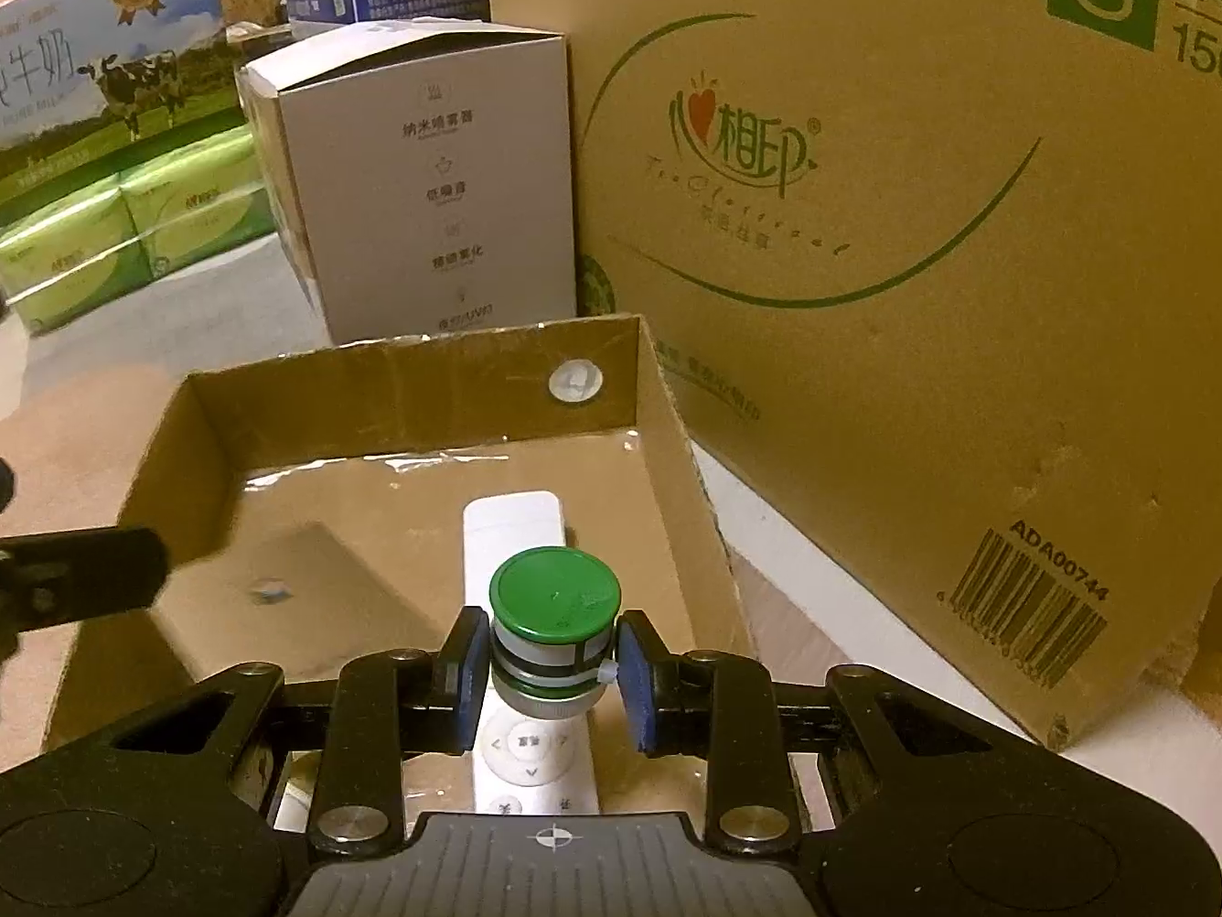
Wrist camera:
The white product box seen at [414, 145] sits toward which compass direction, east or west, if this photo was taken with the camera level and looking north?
West.

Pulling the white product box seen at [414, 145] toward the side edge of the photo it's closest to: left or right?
Left.

